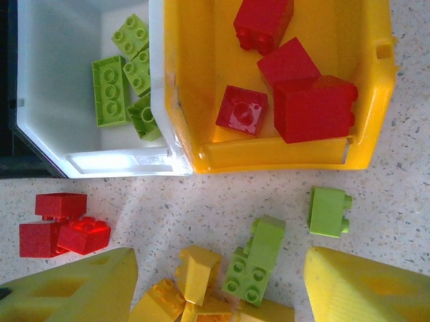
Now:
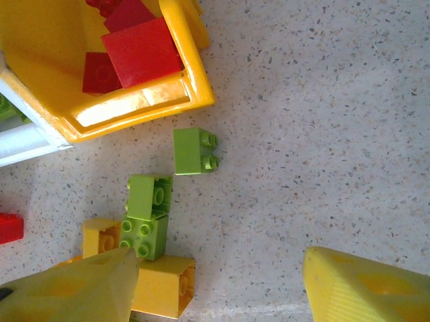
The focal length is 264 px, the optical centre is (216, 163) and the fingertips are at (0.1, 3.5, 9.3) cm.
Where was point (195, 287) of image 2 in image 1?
out of view
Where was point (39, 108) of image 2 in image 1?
[186, 141]
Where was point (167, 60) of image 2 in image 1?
[340, 125]
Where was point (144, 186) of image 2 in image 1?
[272, 236]
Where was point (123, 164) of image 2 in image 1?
[233, 198]
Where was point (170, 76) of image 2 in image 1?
[335, 139]
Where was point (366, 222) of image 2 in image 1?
out of view
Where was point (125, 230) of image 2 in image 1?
[237, 271]
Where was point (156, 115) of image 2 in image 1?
[293, 166]
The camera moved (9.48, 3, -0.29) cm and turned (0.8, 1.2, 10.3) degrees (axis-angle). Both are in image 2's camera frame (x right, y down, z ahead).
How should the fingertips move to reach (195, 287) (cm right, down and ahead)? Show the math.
Same point in image 1: out of view, so can't triangulate
Depth by eye ≈ 20.9 cm
Right of the camera = (x - centre x) * depth / focal length = (195 - 216) * 20.9 / 264 = -1.7 cm
Down from the camera = (y - centre y) * depth / focal length = (287 - 163) * 20.9 / 264 = 9.8 cm
Offset = (right, down, depth) - fingertips = (-1.7, 9.8, 20.9) - (0.1, 3.5, 9.3) = (-1.8, 6.3, 11.6) cm
Between the fingers? no
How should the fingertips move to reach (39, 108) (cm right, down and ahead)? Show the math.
Same point in image 1: (186, 141)
Lens distortion: small
Corrected for the turn = (186, 141) rotated by (-0.8, -1.2, -10.3) degrees = (177, 151)
Disparity in x = 177 - 39 = 138 px
Pixels from centre = 177 - 216 = -39 px
Depth = (focal length * move right - pixels from centre * move ahead) / disparity = (264 * 9.48 - (-39) * (-0.29)) / 138 = (2502.72 - 11.31) / 138 = 2491.41 / 138 = 18.1 cm
Right of the camera = (x - centre x) * depth / focal length = (39 - 216) * 18.1 / 264 = -12.1 cm
Down from the camera = (y - centre y) * depth / focal length = (108 - 163) * 18.1 / 264 = -3.8 cm
Offset = (right, down, depth) - fingertips = (-12.1, -3.8, 18.1) - (0.1, 3.5, 9.3) = (-12.2, -7.3, 8.8) cm
Between the fingers? no
